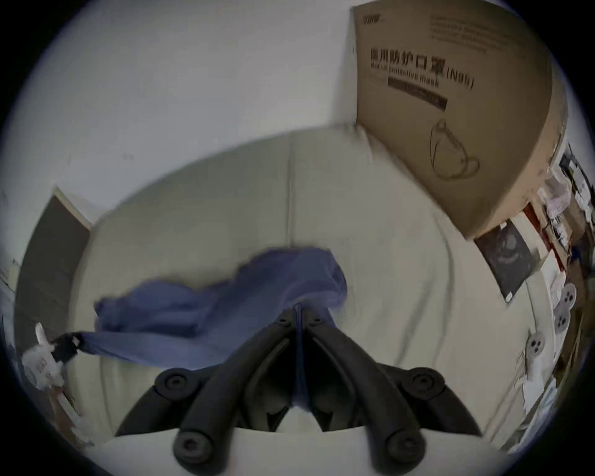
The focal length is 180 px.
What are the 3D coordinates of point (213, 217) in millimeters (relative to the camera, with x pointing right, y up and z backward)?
(-186, 47, -358)

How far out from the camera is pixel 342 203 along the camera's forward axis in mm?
331

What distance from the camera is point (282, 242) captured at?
298 millimetres

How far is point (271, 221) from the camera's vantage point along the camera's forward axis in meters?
0.328

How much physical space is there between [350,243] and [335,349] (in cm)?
23.1

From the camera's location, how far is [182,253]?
12.39 inches

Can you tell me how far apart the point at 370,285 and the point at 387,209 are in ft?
0.523

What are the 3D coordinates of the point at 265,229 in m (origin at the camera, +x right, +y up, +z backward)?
(-0.058, 0.017, -0.319)

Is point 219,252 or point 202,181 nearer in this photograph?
point 219,252

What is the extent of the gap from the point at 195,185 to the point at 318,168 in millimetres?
352

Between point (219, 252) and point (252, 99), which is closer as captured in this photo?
point (219, 252)

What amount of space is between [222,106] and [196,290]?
0.559 m

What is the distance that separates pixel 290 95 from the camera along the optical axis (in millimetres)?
466

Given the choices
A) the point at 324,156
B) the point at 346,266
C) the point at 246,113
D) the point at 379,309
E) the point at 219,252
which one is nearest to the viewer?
the point at 379,309

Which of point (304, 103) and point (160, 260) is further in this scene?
point (304, 103)

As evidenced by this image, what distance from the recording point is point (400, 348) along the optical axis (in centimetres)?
18.2

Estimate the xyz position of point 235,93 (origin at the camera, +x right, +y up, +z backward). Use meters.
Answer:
(-0.199, 0.465, -0.416)

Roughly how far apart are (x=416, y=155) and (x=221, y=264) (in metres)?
0.507

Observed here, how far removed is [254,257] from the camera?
0.936 feet

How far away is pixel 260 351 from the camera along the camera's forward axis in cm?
6.5

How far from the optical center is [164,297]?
0.243 m

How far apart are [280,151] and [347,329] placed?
0.470 meters

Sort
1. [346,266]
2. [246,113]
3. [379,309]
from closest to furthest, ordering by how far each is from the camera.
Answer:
[379,309] < [346,266] < [246,113]
